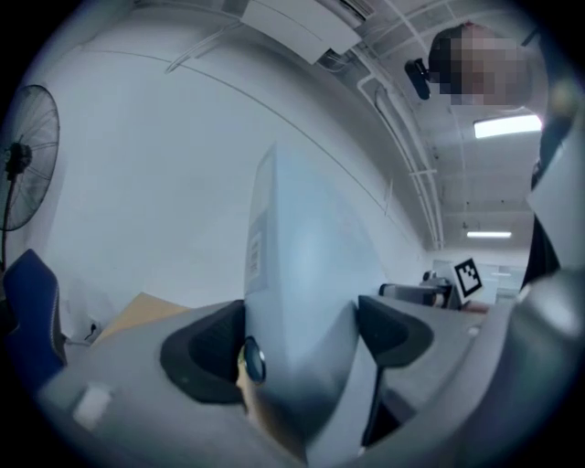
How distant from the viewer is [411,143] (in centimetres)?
110.4

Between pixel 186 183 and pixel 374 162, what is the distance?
195.4cm

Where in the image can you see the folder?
[302, 302]

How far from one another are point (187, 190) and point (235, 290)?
23.16 inches

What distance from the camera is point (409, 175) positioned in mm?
1428

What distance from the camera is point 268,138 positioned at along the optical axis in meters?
0.792

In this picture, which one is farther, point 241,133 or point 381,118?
point 381,118

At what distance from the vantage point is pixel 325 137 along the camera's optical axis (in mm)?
1074

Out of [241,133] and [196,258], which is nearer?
[196,258]

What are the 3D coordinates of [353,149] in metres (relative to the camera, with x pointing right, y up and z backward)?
(0.599, 0.896, -1.297)

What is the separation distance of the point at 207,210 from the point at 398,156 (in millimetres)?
3076

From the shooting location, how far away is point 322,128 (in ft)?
3.461

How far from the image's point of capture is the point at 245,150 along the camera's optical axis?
71.9 cm

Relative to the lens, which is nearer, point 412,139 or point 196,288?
point 196,288

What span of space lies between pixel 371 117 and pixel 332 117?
1045 millimetres

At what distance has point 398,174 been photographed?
2.000 meters

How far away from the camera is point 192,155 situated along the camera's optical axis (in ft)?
1.853

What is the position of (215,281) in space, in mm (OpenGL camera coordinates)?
(-438, -264, -648)
